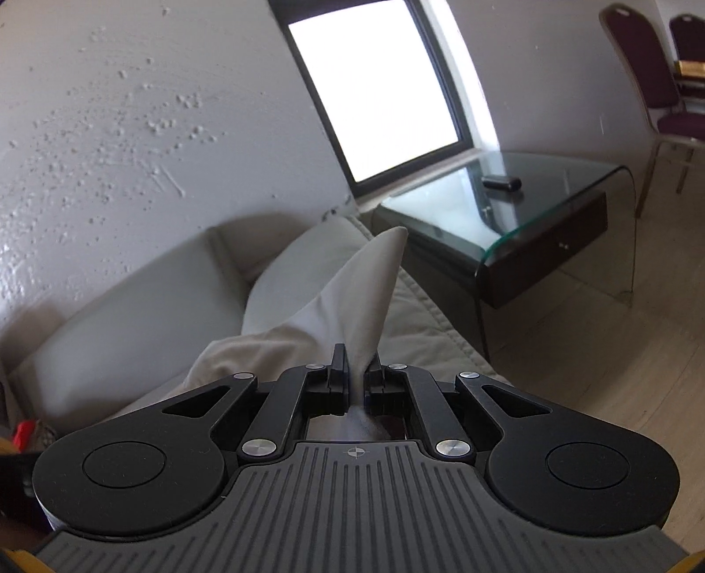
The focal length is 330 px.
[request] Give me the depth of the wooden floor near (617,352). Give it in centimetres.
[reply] 63.0
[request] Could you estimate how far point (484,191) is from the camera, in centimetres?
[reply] 63.8
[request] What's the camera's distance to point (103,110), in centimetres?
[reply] 50.7
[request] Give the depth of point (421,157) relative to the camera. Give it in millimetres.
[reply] 811
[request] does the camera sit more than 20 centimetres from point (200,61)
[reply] Yes.
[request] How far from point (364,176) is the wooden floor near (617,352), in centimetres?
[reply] 78.7
